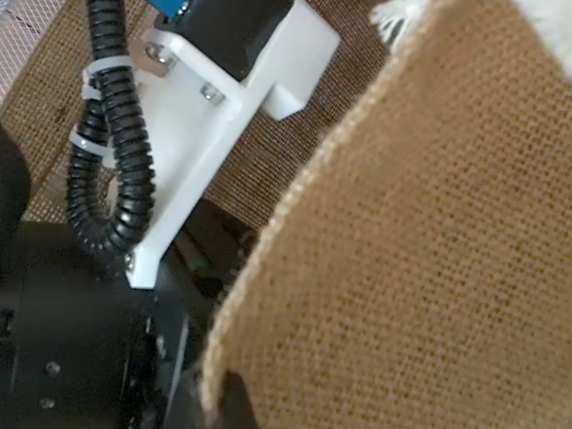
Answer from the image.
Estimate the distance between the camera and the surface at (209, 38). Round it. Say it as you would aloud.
Fourteen centimetres.

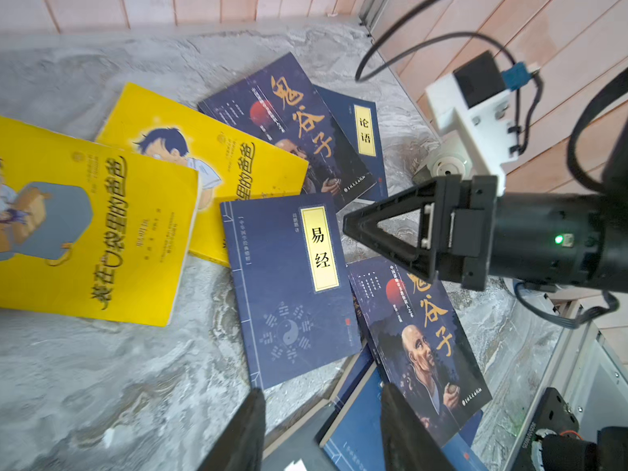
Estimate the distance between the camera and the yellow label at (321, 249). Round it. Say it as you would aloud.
Thirty-two centimetres.

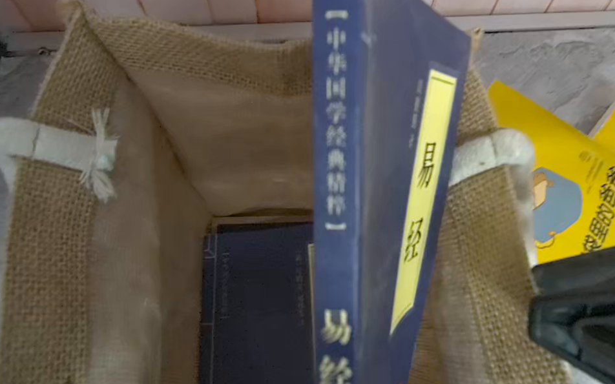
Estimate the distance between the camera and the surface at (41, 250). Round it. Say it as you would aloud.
Seventeen centimetres.

